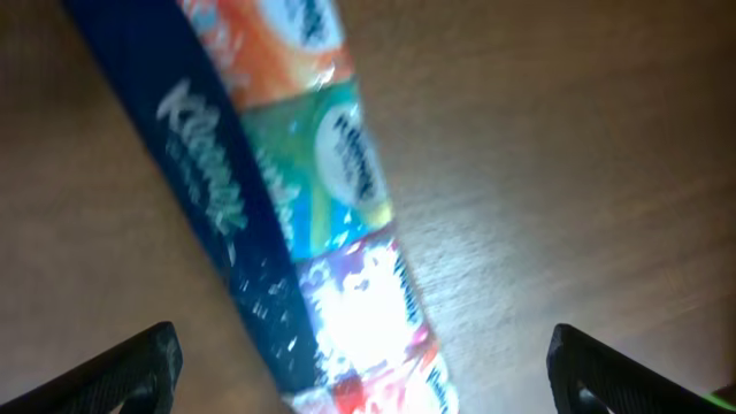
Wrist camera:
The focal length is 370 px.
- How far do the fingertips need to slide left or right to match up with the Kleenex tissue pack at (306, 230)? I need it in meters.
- left by 0.019 m
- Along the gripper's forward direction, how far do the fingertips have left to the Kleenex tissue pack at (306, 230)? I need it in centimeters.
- 3.8 cm
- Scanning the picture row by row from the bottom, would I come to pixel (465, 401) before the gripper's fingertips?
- yes
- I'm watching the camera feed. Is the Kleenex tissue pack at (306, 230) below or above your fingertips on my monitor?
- above
